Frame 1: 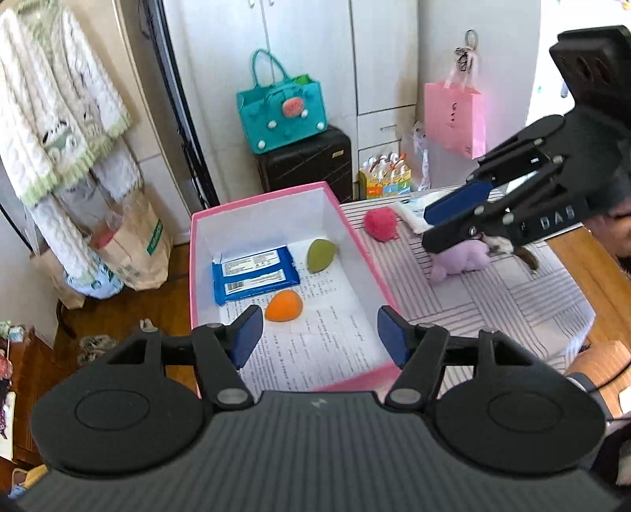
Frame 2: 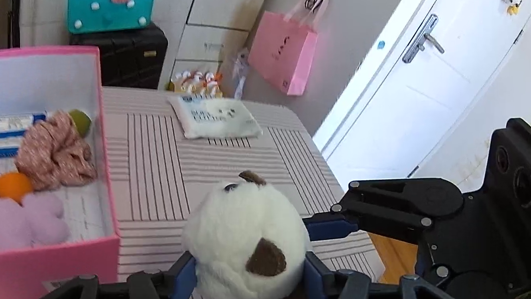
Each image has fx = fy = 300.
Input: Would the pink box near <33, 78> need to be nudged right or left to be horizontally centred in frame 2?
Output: right
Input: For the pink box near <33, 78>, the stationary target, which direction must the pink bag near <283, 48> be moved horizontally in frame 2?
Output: left
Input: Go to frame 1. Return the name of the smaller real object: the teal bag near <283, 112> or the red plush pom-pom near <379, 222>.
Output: the red plush pom-pom
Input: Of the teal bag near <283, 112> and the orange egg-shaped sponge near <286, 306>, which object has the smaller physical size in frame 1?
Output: the orange egg-shaped sponge
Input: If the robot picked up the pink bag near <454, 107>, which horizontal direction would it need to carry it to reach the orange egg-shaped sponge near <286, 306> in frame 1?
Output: left
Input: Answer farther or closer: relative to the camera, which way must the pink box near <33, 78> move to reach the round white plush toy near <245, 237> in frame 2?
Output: closer
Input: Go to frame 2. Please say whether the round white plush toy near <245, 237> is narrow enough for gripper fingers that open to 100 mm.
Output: yep
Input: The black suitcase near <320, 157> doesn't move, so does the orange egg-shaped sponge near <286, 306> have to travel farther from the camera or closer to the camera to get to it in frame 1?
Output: farther
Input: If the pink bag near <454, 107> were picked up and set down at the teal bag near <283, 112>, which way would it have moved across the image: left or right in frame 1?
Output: left
